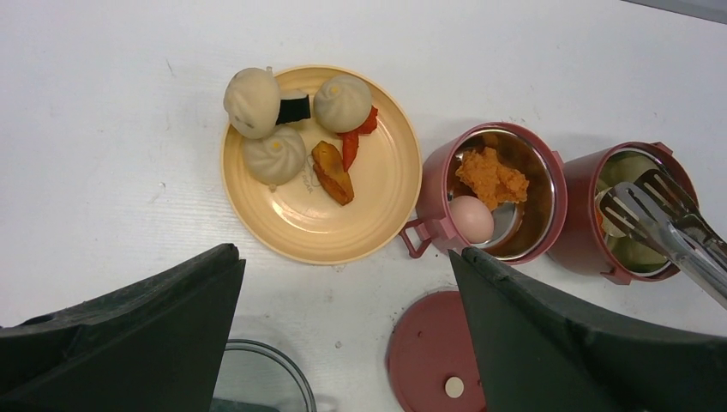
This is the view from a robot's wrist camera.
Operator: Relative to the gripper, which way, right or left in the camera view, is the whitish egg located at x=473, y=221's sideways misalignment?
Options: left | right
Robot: right
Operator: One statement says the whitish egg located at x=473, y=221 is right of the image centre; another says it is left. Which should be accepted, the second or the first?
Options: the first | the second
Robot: the first
